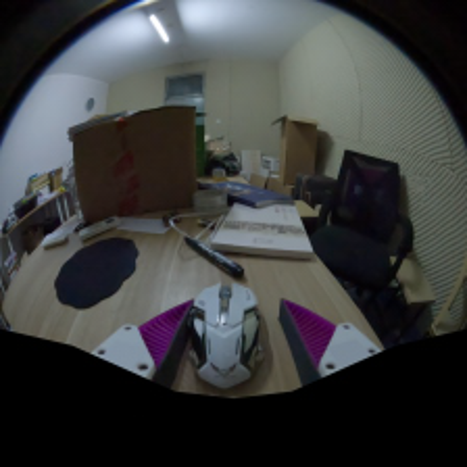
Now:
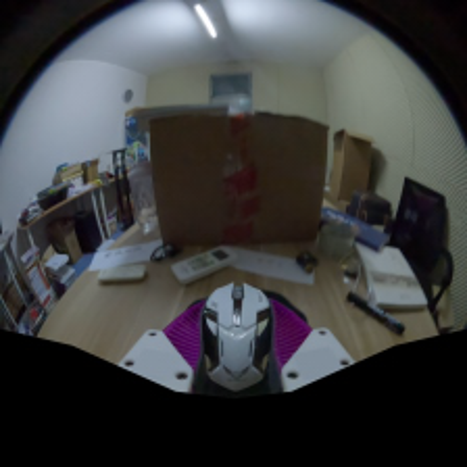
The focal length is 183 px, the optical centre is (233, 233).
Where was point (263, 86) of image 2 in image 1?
[216, 83]
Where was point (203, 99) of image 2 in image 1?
[158, 100]
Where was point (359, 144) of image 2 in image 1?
[302, 128]
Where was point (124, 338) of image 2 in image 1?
[45, 271]
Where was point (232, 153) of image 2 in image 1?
[117, 146]
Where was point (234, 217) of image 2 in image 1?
[123, 193]
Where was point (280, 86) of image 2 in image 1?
[232, 82]
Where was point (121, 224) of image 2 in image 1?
hidden
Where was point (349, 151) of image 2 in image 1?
[291, 135]
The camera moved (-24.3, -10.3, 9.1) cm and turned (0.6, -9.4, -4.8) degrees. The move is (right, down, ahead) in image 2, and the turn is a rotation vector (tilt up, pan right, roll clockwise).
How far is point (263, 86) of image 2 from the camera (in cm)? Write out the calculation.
Match in image 1: (216, 83)
Lens distortion: too large to triangulate
Estimated depth ~ 272.8 cm
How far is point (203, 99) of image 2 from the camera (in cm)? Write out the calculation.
Match in image 1: (158, 100)
Lens distortion: too large to triangulate
Estimated depth ~ 298.5 cm
